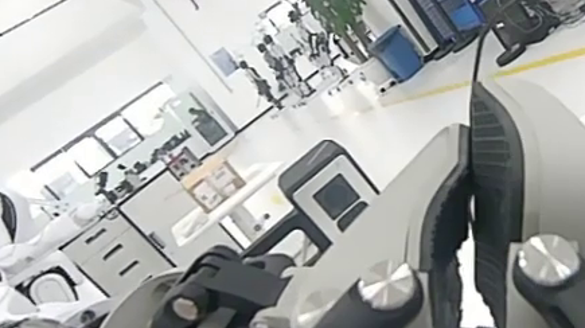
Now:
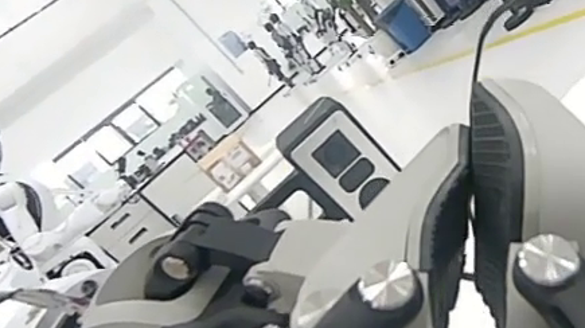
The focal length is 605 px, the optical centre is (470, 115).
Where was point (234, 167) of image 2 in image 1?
[217, 188]
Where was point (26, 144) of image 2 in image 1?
[5, 151]
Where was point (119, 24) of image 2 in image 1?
[110, 36]
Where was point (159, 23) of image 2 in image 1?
[151, 37]
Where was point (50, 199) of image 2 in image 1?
[25, 209]
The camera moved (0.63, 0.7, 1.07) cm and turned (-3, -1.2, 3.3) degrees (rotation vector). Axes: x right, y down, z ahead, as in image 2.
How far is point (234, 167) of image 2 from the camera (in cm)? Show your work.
Same point in image 1: (217, 188)
Lens distortion: small
With the camera's turn undone = (217, 188) rotated by (3, 1.2, -3.3) degrees = (237, 169)
Parallax in x = 237 - 234 = 3 px, too small to triangulate
Estimated depth ≈ 290.0 cm
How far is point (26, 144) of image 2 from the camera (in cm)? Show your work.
Same point in image 1: (5, 151)
Lens distortion: small
With the camera's turn undone = (5, 151) rotated by (3, 1.2, -3.3) degrees = (28, 145)
Parallax in x = 28 - 26 = 2 px, too small to triangulate
Estimated depth ≈ 590.3 cm
